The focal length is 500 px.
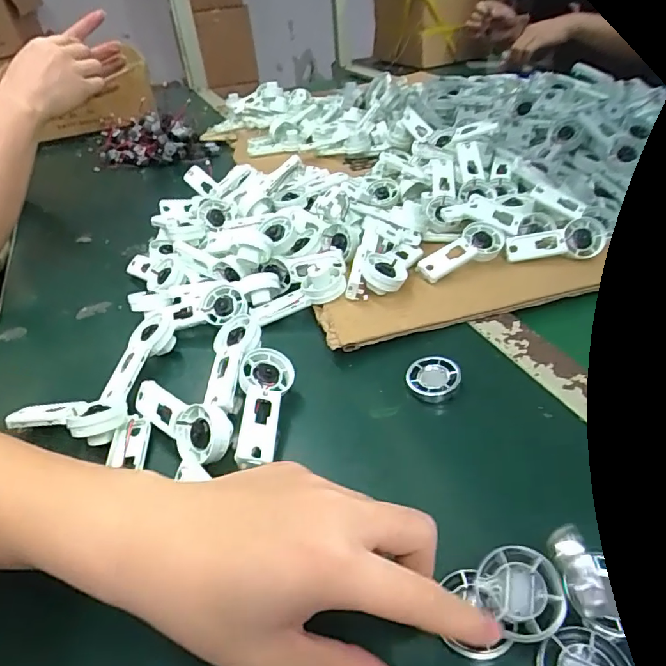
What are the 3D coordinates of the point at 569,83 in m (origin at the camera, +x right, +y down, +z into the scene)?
(0.296, -0.312, 0.624)

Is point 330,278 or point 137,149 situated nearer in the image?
point 330,278

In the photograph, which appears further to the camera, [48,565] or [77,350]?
[77,350]

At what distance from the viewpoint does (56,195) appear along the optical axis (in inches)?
35.26

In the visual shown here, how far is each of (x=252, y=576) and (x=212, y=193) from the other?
0.516m

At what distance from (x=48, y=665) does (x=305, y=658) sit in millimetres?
130

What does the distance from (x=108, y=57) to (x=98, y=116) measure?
381mm

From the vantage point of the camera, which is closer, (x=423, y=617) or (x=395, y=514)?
(x=423, y=617)

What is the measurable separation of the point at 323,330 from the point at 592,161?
38.5 centimetres

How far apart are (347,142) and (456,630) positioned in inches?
26.48

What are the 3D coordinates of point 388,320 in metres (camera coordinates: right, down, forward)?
(0.047, -0.011, 0.421)

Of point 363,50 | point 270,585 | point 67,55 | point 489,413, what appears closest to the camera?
point 270,585

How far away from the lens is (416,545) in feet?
0.740

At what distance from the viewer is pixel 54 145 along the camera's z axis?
1031 millimetres

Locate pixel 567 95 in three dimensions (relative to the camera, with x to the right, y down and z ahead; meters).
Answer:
(0.290, -0.293, 0.616)

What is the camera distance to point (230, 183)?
0.614 meters

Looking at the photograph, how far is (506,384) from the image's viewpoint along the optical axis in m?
0.375

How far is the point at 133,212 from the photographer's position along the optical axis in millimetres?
777

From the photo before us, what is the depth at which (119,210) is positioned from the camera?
0.796 metres

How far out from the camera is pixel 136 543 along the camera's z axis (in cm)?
20.4

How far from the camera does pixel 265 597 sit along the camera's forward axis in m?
0.191

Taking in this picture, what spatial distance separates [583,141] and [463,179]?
159mm

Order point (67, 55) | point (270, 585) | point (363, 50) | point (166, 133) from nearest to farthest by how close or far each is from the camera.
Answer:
point (270, 585), point (67, 55), point (166, 133), point (363, 50)
